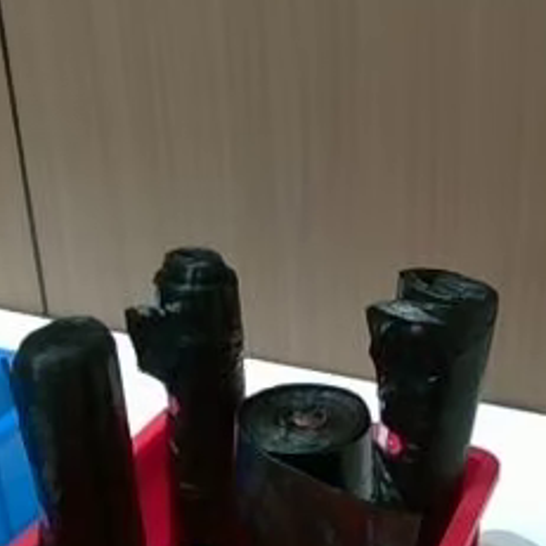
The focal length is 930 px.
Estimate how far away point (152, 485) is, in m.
0.468
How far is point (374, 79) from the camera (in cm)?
58.0
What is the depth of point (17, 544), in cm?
39.0
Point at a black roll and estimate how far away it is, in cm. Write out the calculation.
Location: (65, 369)
Endpoints: (39, 496), (133, 485)
Size in the image = sqrt((133 - 39)**2 + (496 - 485)**2) = 95 px
Real size ~ 3.5 cm
Distance from the camera = focal length * real size / size in the image = 930 * 3.5 / 95 = 34.3 cm
